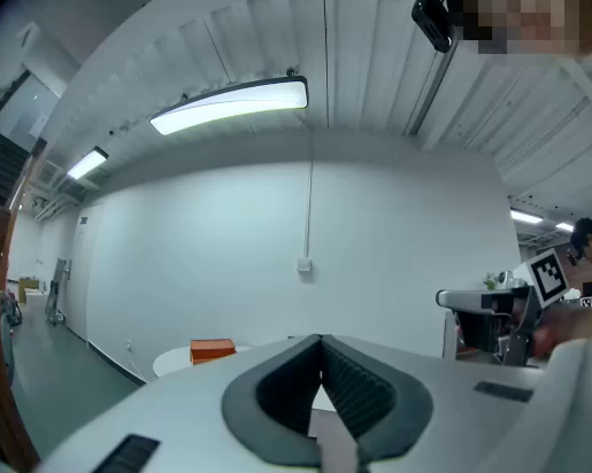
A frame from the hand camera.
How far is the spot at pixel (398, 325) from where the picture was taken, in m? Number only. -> 0.94
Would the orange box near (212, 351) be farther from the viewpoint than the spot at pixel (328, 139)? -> no
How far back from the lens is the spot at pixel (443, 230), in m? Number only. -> 1.06
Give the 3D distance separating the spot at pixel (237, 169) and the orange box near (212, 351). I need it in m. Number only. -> 1.43
